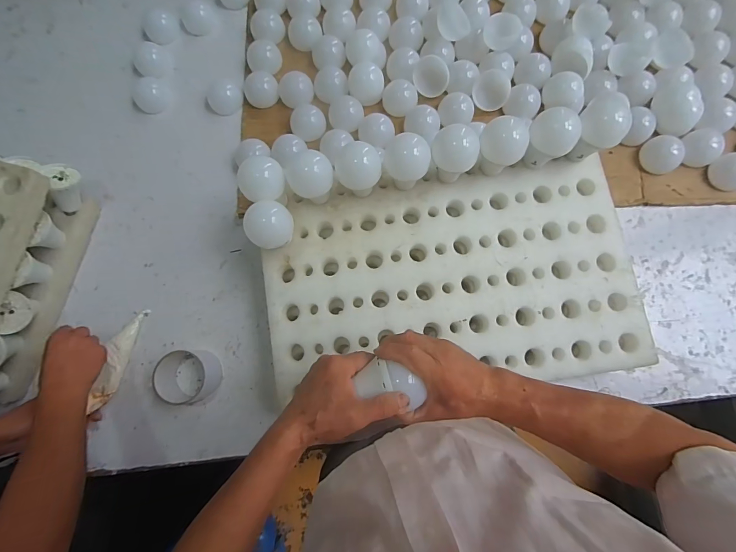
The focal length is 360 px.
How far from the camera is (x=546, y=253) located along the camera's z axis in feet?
1.840

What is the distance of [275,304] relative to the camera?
0.560m

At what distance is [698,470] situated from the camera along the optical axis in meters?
0.303

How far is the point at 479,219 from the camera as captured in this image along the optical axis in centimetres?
57.2

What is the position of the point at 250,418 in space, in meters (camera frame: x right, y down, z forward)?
(-0.196, 0.238, 0.605)

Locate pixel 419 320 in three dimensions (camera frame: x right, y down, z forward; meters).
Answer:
(0.079, 0.067, 0.550)

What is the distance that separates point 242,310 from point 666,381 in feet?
2.365

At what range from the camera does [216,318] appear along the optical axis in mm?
637

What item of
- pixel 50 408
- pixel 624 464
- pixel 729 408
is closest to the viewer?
pixel 624 464

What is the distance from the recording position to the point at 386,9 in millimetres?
699

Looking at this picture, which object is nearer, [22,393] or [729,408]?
[22,393]

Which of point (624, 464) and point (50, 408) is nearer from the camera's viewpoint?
point (624, 464)

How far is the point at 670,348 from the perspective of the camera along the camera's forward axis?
1.977 ft

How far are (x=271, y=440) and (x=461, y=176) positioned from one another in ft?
1.509

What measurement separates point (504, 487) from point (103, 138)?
87.5cm

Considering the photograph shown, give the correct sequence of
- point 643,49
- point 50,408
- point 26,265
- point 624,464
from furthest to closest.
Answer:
point 643,49 > point 26,265 > point 50,408 > point 624,464

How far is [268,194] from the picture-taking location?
0.506m

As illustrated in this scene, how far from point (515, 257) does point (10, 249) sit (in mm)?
761

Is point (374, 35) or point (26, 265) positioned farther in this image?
point (374, 35)

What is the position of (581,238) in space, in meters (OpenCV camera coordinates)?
(0.331, -0.057, 0.562)

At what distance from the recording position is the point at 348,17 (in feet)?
2.325

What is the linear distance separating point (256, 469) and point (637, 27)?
0.926 meters

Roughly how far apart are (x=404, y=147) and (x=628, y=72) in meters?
0.474
